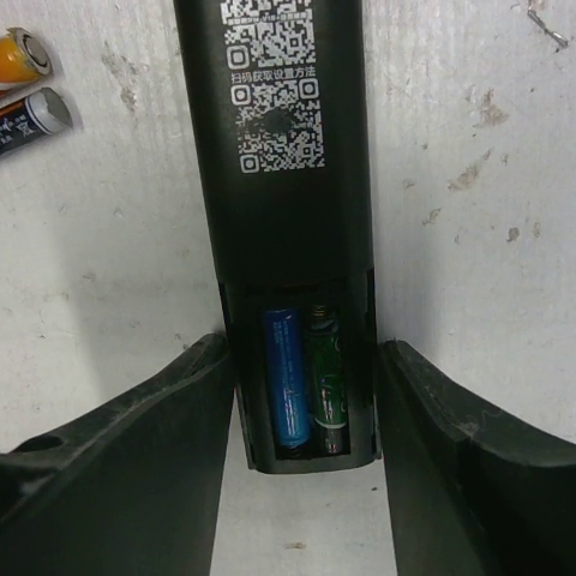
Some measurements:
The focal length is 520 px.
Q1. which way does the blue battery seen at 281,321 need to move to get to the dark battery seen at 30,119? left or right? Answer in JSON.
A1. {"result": "left"}

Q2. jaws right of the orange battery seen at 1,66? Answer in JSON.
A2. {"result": true}

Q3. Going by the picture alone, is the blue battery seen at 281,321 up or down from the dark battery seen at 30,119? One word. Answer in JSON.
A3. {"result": "down"}

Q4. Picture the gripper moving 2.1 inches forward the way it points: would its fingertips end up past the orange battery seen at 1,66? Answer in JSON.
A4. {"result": true}

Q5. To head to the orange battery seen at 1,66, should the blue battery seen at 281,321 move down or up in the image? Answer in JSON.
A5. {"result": "up"}

